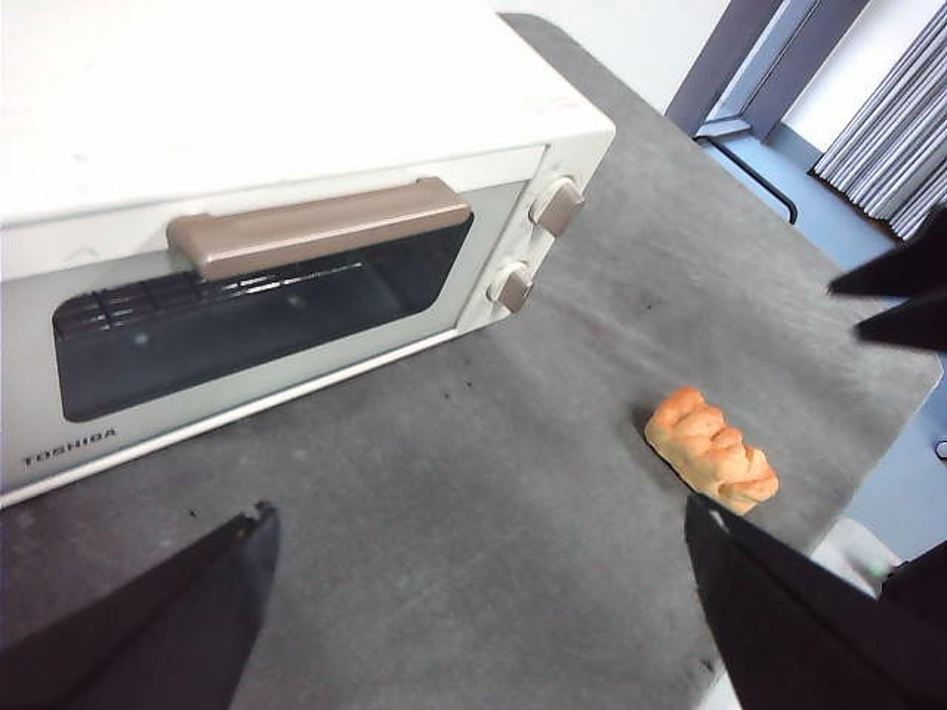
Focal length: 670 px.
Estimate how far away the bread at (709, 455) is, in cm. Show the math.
True size ≈ 5.7 cm
Edges: (685, 481), (736, 429)
Size in pixels = √((736 - 685)² + (481 - 429)²) = 73 px
Depth = focal length × true size / size in pixels = 670 × 5.7 / 73 = 52.3 cm
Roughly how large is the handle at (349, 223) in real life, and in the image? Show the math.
True size ≈ 13.1 cm
Edges: (179, 251), (466, 205)
Size in pixels = √((466 - 179)² + (251 - 205)²) = 291 px
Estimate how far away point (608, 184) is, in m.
0.821
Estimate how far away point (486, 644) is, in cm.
39.3
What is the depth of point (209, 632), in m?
0.096
